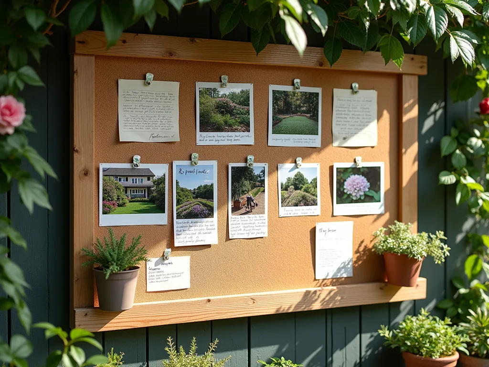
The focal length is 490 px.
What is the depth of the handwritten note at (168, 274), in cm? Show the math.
Opposite edges: (146, 274), (190, 274)
Actual size ≈ 17.8 cm
Size in pixels = 190 - 146 = 44 px
Distance = focal length × actual size / size in pixels = 490 × 17.8 / 44 = 198.2 cm
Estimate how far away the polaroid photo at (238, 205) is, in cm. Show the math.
Opposite edges: (247, 162), (246, 238)
Actual size ≈ 32.4 cm
Size in pixels = √((247 - 246)² + (238 - 162)²) = 76 px
Distance = focal length × actual size / size in pixels = 490 × 32.4 / 76 = 208.9 cm
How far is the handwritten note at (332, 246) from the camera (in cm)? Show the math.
Opposite edges: (333, 221), (333, 278)
Actual size ≈ 26.1 cm
Size in pixels = 278 - 221 = 57 px
Distance = focal length × actual size / size in pixels = 490 × 26.1 / 57 = 224.4 cm
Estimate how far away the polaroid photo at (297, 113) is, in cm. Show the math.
Opposite edges: (294, 79), (294, 147)
Actual size ≈ 29.9 cm
Size in pixels = 147 - 79 = 68 px
Distance = focal length × actual size / size in pixels = 490 × 29.9 / 68 = 215.5 cm
